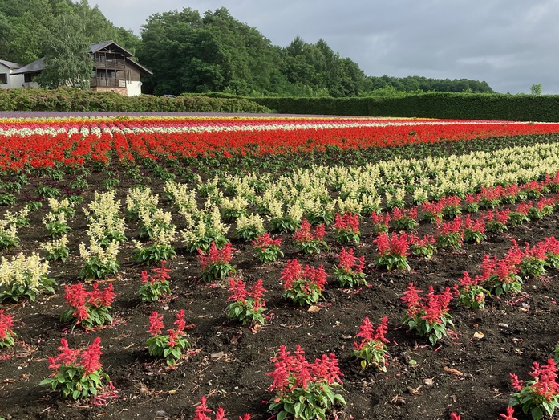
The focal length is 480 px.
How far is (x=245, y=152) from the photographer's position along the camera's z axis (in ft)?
54.1

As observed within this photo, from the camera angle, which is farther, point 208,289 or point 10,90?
point 10,90

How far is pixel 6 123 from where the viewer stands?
22.2m

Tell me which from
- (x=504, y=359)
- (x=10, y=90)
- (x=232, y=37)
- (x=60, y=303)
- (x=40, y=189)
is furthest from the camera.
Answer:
(x=232, y=37)

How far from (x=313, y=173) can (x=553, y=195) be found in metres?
6.12

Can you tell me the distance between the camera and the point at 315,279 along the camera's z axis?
222 inches

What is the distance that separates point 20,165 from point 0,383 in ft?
35.1

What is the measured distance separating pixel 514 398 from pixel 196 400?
254 cm

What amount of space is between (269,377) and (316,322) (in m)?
1.13

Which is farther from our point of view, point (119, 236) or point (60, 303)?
point (119, 236)

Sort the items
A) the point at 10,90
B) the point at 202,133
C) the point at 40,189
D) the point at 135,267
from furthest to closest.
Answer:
the point at 10,90
the point at 202,133
the point at 40,189
the point at 135,267

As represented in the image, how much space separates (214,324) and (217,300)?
0.58m

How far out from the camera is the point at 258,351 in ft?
15.5

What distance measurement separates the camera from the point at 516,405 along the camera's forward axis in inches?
148

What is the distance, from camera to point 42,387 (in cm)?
415

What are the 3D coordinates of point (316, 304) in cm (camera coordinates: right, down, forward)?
(44, 111, 566)

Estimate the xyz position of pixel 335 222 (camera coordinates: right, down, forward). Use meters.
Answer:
(0.99, 0.21, 8.45)

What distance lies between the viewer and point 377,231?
815cm

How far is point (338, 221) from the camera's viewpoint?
25.7ft

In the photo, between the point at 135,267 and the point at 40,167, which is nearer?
the point at 135,267

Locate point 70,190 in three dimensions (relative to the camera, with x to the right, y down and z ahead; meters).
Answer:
(-4.83, -0.45, 11.38)

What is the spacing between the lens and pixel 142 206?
9.05 metres

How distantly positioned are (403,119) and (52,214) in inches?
1386
